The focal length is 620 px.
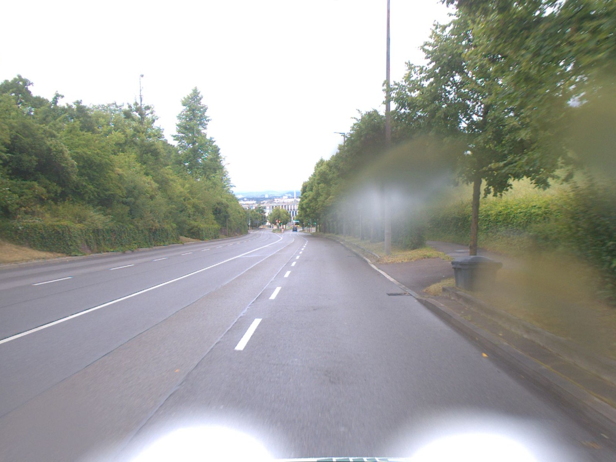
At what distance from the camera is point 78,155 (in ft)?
108

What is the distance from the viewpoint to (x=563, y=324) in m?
7.81

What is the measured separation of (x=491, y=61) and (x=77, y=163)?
26.9 metres

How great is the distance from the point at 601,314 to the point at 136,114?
5341cm

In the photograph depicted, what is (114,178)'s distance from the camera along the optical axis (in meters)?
36.5

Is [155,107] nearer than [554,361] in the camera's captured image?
No

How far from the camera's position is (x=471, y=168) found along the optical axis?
548 inches

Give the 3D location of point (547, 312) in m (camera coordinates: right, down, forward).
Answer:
(3.47, 1.12, 8.86)

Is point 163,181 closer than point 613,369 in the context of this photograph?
No

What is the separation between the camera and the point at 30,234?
28.0 m

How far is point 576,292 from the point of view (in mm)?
10401

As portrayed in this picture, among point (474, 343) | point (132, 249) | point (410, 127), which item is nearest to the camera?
point (474, 343)

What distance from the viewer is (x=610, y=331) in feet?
23.4

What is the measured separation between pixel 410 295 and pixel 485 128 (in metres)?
4.14

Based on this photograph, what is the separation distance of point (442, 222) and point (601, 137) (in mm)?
31266

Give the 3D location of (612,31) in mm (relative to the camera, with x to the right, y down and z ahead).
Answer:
(2527, -1579, 5056)

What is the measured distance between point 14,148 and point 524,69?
28.7 meters

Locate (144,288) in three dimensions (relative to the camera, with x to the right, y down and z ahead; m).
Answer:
(-4.12, 1.38, 15.87)

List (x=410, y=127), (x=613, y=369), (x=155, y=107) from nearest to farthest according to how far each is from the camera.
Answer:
(x=613, y=369), (x=410, y=127), (x=155, y=107)

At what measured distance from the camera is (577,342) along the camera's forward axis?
21.7 feet

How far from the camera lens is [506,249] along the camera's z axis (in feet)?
81.7

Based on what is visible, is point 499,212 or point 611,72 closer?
point 611,72

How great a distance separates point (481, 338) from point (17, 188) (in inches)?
1021
